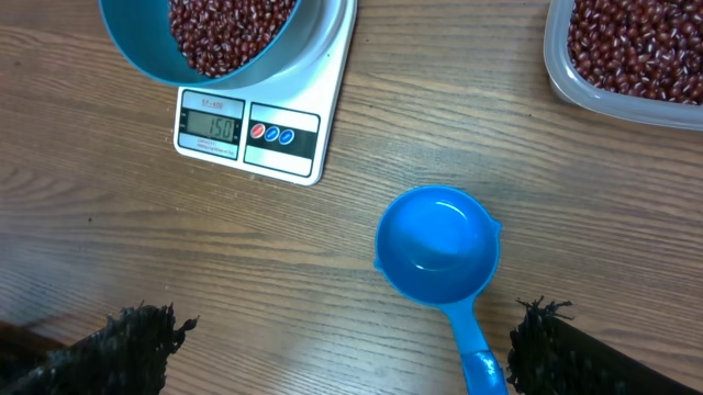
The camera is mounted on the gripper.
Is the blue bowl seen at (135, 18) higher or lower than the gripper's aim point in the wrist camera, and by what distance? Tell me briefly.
Moving 8.4cm up aligns it.
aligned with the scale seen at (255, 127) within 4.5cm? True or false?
False.
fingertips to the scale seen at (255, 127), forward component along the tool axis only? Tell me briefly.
Around 24.7cm to go.
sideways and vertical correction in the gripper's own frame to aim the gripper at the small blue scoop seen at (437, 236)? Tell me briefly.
Shift 7.0cm right and 7.6cm down.
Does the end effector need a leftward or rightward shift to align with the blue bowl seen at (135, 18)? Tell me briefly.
Left for the blue bowl seen at (135, 18).
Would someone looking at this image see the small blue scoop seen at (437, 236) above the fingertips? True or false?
True.
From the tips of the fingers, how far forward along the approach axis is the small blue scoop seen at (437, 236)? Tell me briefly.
Looks like 17.3cm.
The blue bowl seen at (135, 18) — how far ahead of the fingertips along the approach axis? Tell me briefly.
The blue bowl seen at (135, 18) is 24.0cm ahead.
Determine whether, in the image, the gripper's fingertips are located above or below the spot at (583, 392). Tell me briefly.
The gripper's fingertips appear above the spot at (583, 392) in the image.
